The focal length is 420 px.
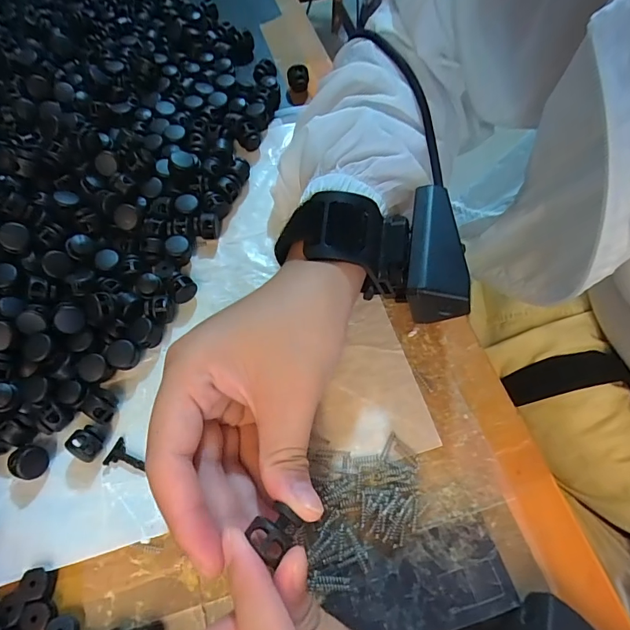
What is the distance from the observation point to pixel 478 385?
244 mm

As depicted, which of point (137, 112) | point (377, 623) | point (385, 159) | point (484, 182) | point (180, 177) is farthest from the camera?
point (484, 182)

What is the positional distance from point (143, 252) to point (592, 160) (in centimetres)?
26.5

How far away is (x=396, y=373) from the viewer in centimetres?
24.5

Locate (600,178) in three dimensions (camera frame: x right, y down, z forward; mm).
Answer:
(154, -73, 235)

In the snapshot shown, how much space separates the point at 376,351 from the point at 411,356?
21 millimetres

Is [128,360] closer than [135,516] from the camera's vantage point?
No

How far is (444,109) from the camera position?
0.276 meters

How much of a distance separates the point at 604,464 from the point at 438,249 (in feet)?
0.761

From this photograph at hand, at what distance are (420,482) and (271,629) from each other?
12.1 cm

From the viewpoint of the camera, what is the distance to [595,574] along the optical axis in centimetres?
19.6

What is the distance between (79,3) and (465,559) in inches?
20.67

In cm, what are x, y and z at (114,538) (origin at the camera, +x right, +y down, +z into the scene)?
(-10.1, 11.3, 20.2)

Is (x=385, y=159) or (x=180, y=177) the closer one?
(x=385, y=159)

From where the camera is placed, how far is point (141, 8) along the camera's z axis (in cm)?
36.5

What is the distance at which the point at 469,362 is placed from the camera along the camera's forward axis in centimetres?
24.9

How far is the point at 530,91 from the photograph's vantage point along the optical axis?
24.7 cm

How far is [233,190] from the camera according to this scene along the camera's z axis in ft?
0.941

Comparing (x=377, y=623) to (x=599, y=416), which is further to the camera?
(x=599, y=416)

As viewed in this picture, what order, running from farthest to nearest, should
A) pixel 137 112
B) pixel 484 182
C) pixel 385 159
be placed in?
pixel 484 182 > pixel 137 112 > pixel 385 159

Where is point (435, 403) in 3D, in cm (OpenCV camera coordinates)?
(6.8, 5.1, 23.8)

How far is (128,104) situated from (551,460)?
435 mm

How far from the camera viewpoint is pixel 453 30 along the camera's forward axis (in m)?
0.249
